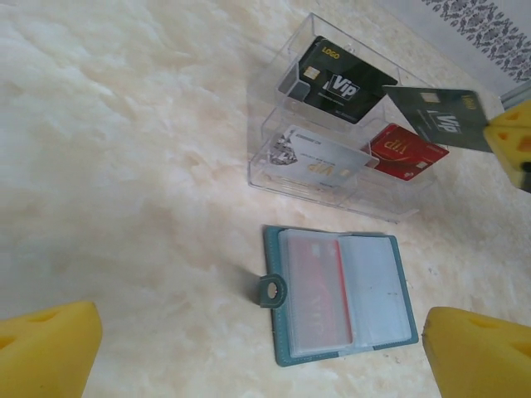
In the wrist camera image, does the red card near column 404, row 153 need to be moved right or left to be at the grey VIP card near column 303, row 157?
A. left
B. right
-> A
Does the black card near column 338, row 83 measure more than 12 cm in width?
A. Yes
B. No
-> B
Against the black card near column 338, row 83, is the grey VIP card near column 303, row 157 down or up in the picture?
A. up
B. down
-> B
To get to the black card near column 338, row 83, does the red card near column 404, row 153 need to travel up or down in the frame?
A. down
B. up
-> B
